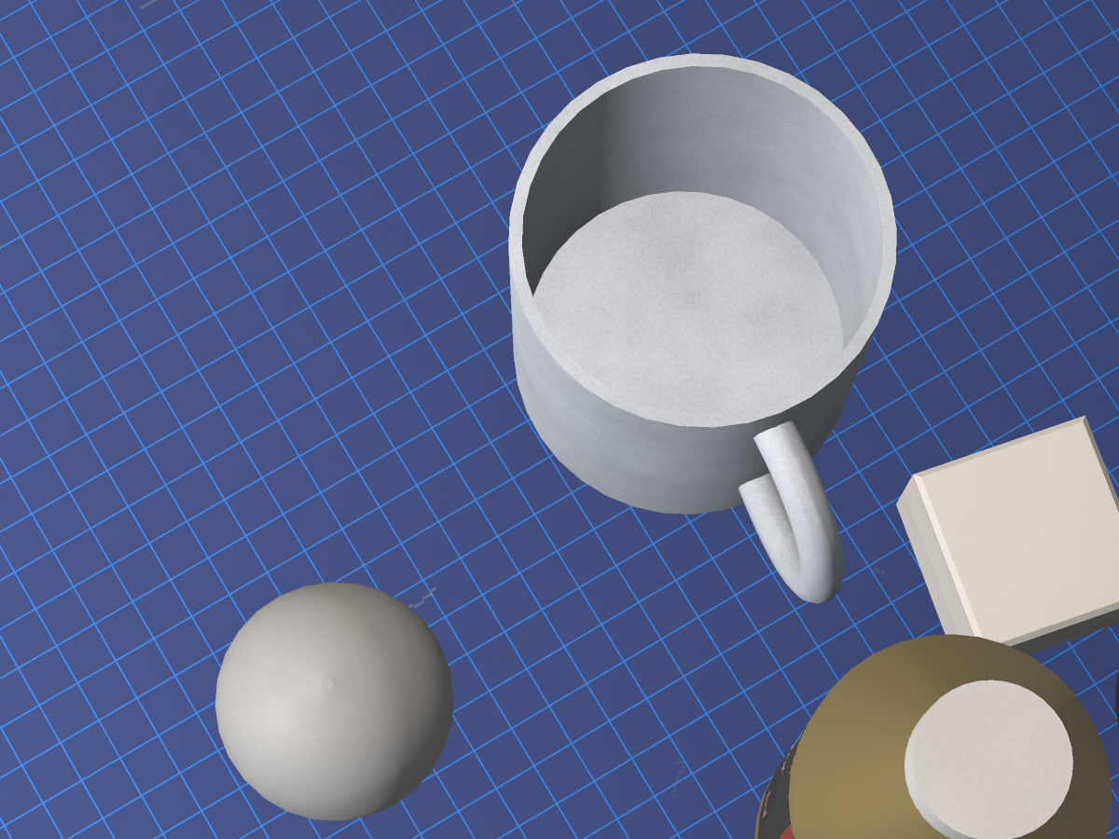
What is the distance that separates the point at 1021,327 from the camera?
30.86 inches

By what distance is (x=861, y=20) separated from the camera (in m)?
0.802

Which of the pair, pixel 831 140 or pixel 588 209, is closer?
pixel 831 140

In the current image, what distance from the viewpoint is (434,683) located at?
720mm

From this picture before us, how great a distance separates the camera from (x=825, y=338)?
30.66 inches

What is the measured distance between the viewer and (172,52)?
0.799m

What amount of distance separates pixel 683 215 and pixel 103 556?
0.170 metres

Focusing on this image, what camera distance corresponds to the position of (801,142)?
0.719 metres

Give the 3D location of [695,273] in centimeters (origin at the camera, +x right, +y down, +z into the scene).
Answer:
(3.5, -3.7, 78.2)

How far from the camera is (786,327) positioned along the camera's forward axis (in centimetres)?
77.9

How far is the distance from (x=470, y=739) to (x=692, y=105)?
16.7 cm

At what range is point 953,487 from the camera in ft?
2.407

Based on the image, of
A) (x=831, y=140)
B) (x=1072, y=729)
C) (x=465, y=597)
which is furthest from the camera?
(x=465, y=597)

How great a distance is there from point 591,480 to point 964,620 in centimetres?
10.0

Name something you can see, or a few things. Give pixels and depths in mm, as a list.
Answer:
- mug (701, 294): 781 mm
- block (1019, 539): 731 mm

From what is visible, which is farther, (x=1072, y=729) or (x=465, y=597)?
(x=465, y=597)

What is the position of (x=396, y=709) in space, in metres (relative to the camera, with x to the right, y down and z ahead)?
(-0.038, 0.067, 0.710)

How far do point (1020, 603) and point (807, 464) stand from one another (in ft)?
0.248
